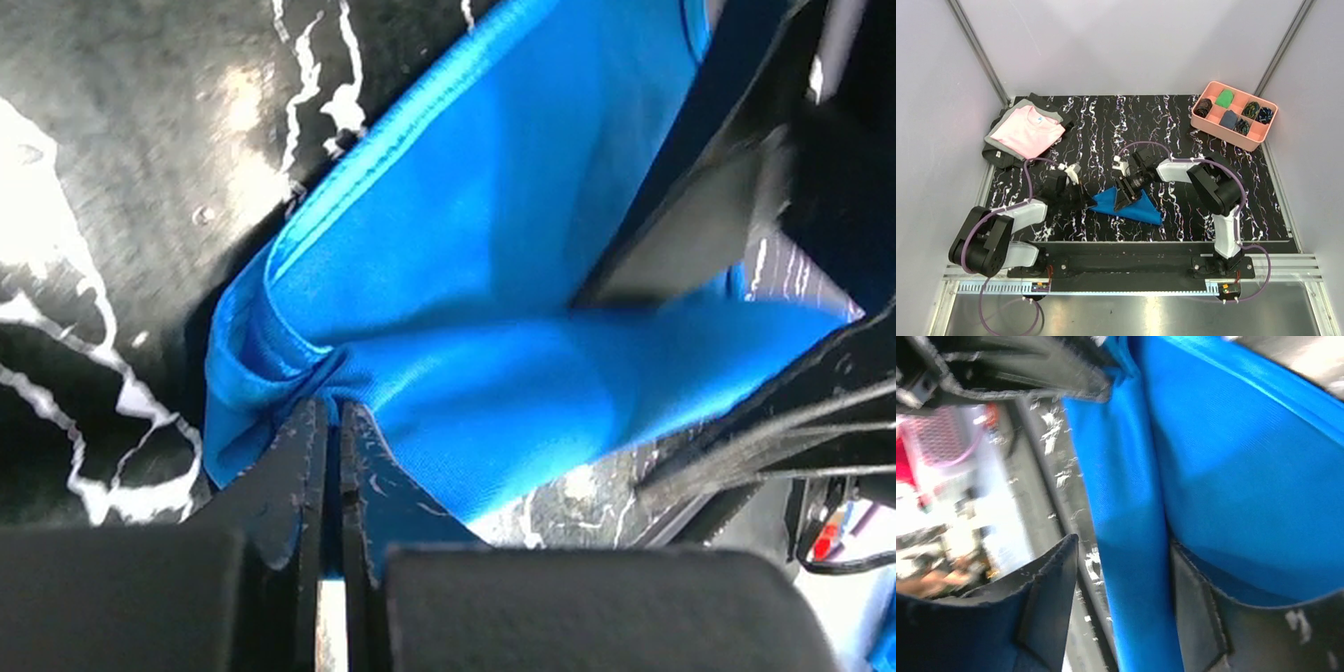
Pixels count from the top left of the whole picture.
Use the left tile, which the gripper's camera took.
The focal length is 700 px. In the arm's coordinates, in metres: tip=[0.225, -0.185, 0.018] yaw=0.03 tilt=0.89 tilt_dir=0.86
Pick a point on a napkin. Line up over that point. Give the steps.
Napkin: at (524, 252)
Going straight down, the gripper lands at: (339, 418)
Gap right in the image ≈ 0.068 m
Gap up in the image ≈ 0.030 m
Image right, in the arm's axes = (cos(yaw), sin(yaw)) = (cos(0.03), sin(0.03)) = (1.000, 0.030)
Image up, in the arm's axes = (-sin(yaw), cos(yaw)) = (-0.030, 1.000)
Move = gap right × image right + gap up × image up = 0.068 × (1.000, 0.030) + 0.030 × (-0.030, 1.000) = (0.067, 0.032) m
New position = tip + move = (0.225, -0.185) + (0.067, 0.032) = (0.292, -0.153) m
Distance to move = √(0.067² + 0.032²) = 0.074 m
Lined up already (within 0.02 m)? 0.074 ≥ 0.02, so no
